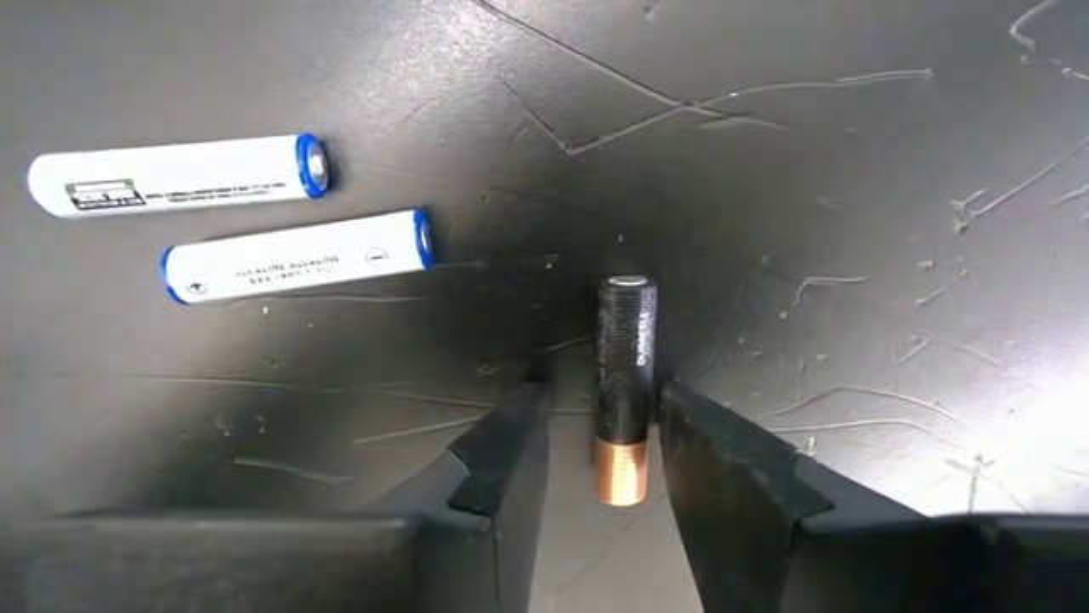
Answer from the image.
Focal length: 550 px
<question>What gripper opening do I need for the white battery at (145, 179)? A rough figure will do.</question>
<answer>1 centimetre</answer>
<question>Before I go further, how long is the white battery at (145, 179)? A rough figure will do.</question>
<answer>5 centimetres</answer>
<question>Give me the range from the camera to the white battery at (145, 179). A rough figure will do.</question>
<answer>9 centimetres</answer>
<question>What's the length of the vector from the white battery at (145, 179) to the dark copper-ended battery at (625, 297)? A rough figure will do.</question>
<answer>8 centimetres</answer>
